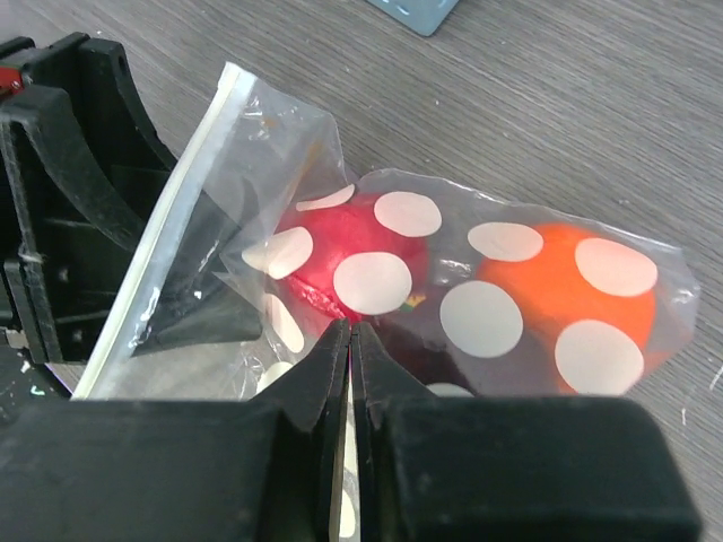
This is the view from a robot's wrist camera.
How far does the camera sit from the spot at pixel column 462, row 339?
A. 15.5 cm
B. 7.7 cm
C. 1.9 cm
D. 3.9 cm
A.

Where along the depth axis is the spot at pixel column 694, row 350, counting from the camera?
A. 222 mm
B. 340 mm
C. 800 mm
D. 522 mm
A.

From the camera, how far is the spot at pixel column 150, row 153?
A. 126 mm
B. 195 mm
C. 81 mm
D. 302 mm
B.

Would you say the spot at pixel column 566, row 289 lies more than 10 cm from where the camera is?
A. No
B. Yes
B.

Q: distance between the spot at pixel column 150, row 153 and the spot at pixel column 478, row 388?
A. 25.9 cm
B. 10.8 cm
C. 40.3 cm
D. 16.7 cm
D.

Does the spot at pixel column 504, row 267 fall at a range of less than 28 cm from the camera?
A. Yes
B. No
A.

